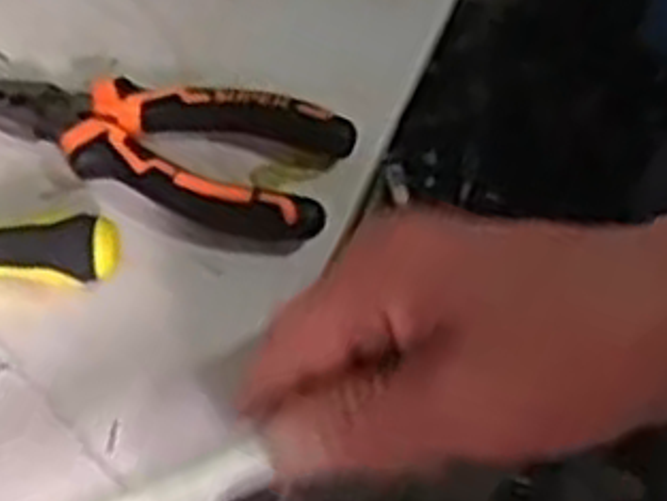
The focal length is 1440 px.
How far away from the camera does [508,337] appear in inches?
14.21

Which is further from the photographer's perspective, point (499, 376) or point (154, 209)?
point (154, 209)

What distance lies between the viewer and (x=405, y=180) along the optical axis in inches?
40.13

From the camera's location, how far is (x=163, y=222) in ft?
1.571

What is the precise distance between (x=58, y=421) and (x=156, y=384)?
32 mm

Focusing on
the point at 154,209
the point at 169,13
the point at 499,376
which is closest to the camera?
the point at 499,376

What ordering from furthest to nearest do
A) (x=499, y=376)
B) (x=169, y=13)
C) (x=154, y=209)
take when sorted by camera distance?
(x=169, y=13) → (x=154, y=209) → (x=499, y=376)

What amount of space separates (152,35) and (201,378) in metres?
0.147

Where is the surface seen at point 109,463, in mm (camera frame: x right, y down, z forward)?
(-67, 63, 430)

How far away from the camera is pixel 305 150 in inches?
19.39

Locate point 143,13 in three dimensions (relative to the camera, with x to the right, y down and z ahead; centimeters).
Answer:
(-7.2, -9.0, 53.9)

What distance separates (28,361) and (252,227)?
0.084 metres

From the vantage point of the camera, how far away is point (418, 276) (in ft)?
1.222

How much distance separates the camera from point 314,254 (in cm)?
46.7

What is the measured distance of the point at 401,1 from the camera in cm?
54.6

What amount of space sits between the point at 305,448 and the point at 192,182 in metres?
0.120

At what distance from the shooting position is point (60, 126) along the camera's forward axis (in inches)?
19.42

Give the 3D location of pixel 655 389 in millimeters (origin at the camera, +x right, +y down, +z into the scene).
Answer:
(77, 33, 359)

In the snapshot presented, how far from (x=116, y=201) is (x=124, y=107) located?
0.034m

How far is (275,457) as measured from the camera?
0.391 m

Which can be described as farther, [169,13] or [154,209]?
[169,13]

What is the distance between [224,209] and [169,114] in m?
0.047
